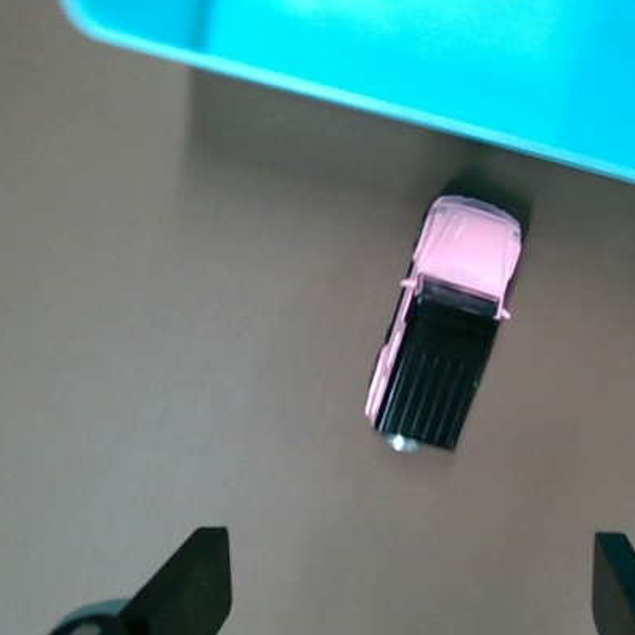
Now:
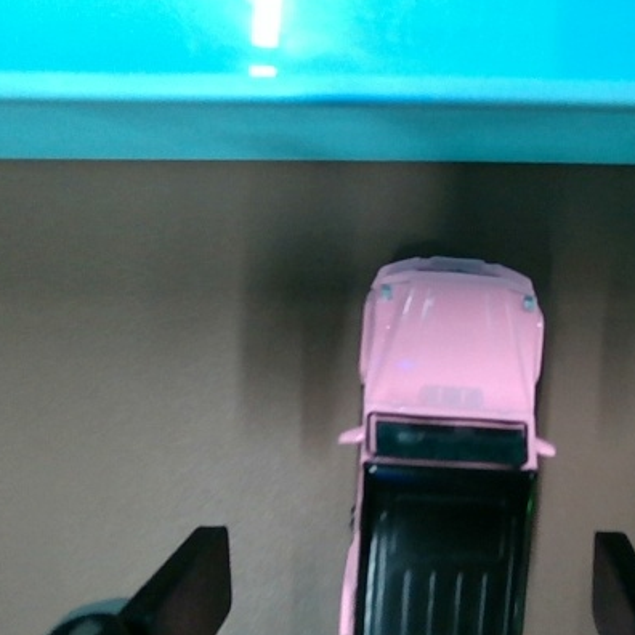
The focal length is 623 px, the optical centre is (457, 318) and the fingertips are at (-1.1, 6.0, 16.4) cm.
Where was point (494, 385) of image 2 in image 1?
[487, 276]
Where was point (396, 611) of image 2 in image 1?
[414, 372]
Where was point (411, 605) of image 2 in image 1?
[422, 370]
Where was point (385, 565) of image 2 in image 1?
[414, 346]
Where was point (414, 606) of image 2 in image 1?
[424, 371]
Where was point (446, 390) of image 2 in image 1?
[461, 272]
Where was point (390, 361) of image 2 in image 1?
[435, 249]
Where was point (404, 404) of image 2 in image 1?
[438, 273]
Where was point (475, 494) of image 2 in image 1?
[467, 323]
